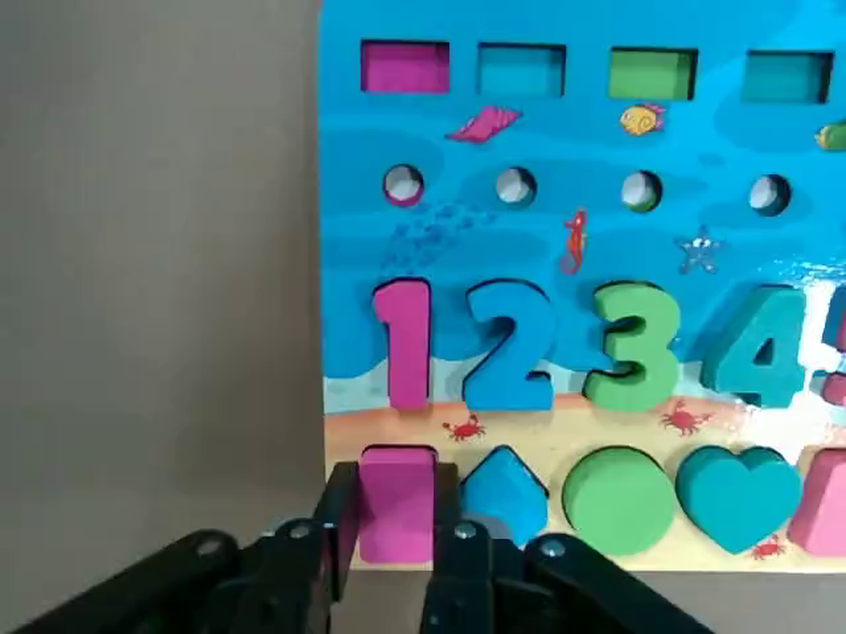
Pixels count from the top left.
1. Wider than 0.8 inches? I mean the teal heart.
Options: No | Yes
Yes
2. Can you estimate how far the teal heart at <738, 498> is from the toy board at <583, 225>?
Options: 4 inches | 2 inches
4 inches
